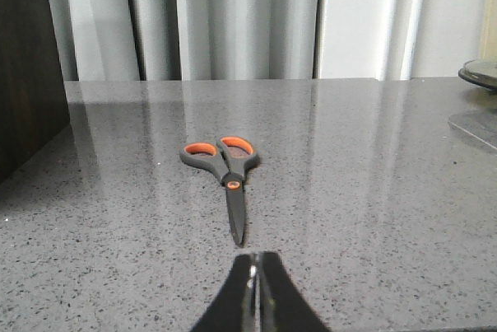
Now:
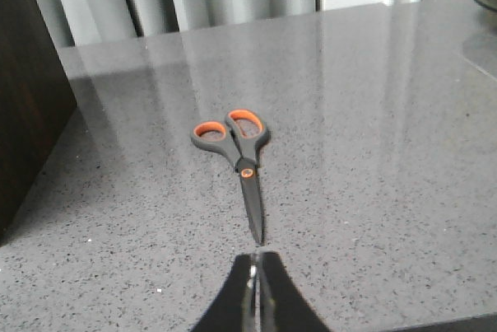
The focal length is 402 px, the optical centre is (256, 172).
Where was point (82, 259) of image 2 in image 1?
[44, 243]
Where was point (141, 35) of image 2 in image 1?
[144, 79]
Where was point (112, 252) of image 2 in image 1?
[78, 240]
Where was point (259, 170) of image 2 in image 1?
[246, 186]
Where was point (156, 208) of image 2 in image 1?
[133, 208]
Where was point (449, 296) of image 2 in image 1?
[439, 308]
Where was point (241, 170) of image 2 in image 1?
[228, 182]
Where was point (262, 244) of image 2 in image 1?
[241, 246]
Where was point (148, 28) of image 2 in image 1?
[152, 75]
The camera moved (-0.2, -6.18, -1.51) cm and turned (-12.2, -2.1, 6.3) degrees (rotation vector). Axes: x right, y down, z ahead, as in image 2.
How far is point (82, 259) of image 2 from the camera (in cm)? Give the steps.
Same point in image 1: (44, 243)
Lens distortion: small
Without the rotation = (44, 243) rotated by (12.2, 2.1, -6.3) degrees = (71, 177)
Parallax in y = 177 - 259 = -82 px
Pixels from centre = 177 - 172 = 5 px
Depth = (focal length · move down - pixels from centre · move ahead) / parallax = (402 · (-6.18) - 5 · (-1.51)) / (-82) = (-2484.36 - (-7.55)) / (-82) = -2476.81 / (-82) = 30.2 cm
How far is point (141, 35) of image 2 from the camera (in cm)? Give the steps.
Same point in image 1: (144, 79)
Lens distortion: small
Without the rotation = (144, 79) rotated by (12.2, 2.1, -6.3) degrees = (137, -2)
Parallax in y = -2 - 35 = -37 px
Pixels from centre = -2 - 172 = -174 px
Depth = (focal length · move down - pixels from centre · move ahead) / parallax = (402 · (-6.18) - (-174) · (-1.51)) / (-37) = (-2484.36 - 262.74) / (-37) = -2747.1 / (-37) = 74.2 cm
